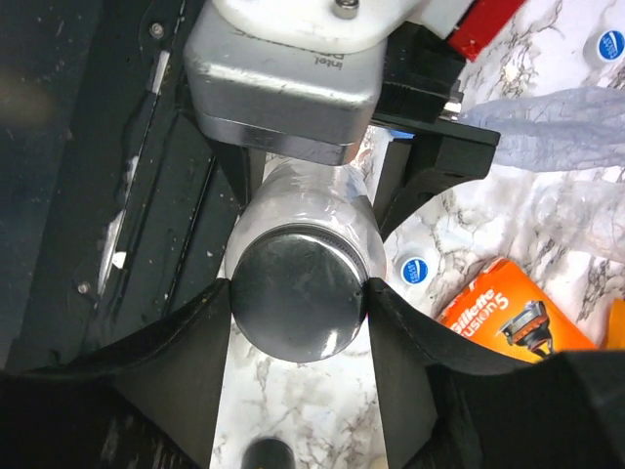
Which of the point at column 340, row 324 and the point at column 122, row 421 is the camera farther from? the point at column 340, row 324
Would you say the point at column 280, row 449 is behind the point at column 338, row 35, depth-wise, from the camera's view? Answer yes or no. yes
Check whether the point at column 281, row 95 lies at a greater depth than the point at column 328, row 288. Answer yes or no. no
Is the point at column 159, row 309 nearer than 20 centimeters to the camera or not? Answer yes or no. no
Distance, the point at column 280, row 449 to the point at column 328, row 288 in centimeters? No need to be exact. 32 centimeters
